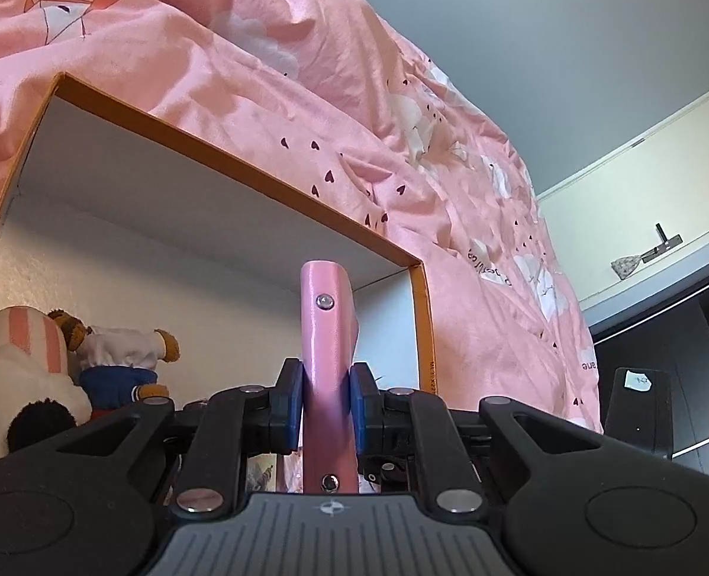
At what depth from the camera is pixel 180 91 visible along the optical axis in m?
0.303

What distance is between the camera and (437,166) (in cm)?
76.6

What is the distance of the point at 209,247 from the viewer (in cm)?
28.1

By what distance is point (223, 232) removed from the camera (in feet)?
0.870

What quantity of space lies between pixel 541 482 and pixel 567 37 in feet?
6.926

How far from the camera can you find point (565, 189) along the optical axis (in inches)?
89.63

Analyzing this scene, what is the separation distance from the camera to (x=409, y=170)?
518 millimetres

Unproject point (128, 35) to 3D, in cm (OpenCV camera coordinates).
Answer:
(-17.2, -19.3, 27.0)

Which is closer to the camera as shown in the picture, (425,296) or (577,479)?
(577,479)

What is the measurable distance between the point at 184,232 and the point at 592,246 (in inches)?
87.63

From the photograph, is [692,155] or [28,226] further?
[692,155]

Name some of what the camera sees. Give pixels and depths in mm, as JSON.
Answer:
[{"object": "flat pink snap-button card wallet", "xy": [328, 344], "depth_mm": 137}]

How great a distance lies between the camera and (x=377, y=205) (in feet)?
1.611

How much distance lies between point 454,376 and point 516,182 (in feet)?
3.033

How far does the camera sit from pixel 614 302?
1.874 metres

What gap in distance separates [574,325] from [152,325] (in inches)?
36.87

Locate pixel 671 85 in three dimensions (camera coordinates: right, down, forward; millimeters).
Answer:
(1677, -1019, 1705)

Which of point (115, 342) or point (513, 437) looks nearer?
point (513, 437)
